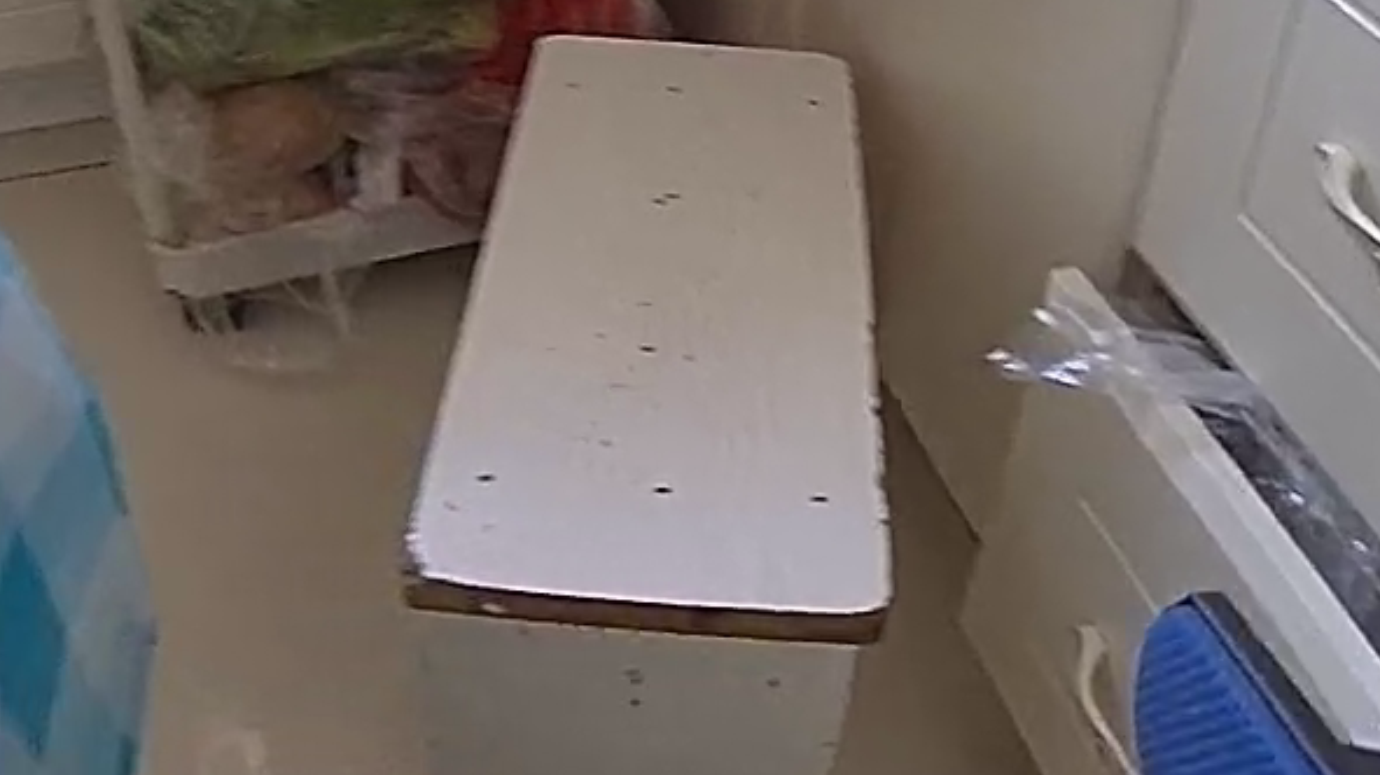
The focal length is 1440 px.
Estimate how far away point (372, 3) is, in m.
0.901
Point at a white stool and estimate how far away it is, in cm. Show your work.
Position in the image: (650, 521)
Opposite edges: (425, 462), (881, 495)
Apparent size = sqrt((881 - 425)^2 + (495 - 462)^2) = 457 px
Physical size: about 16.8 cm
Distance from the camera = focal length * physical size / apparent size = 1440 * 16.8 / 457 = 52.9 cm
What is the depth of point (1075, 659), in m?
0.557
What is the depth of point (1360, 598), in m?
0.419
